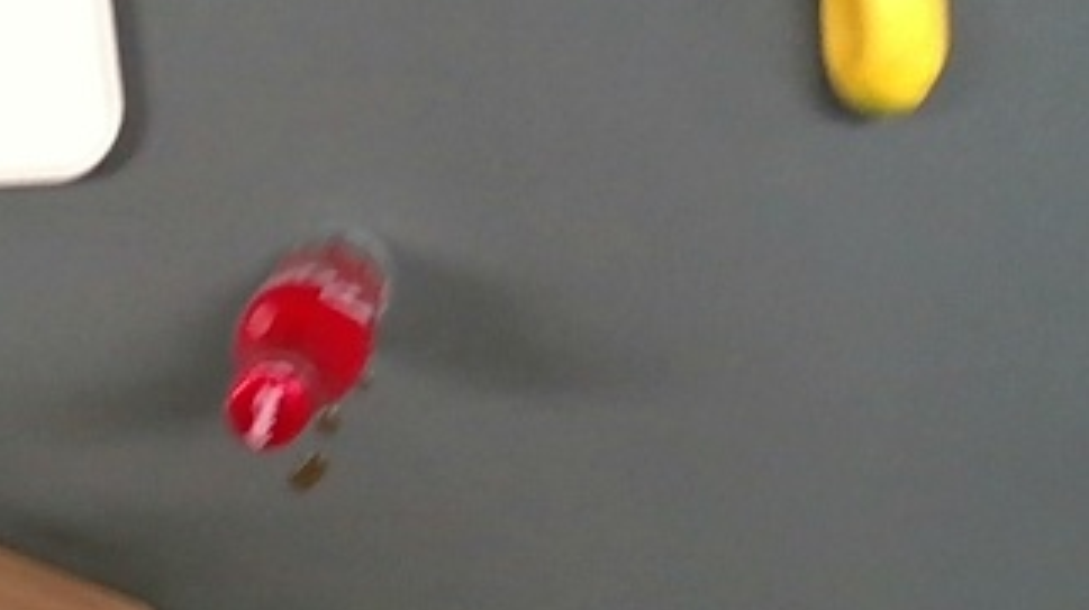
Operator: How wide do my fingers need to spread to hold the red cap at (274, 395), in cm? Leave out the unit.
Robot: 2.9
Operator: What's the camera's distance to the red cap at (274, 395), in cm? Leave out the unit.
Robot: 43.2
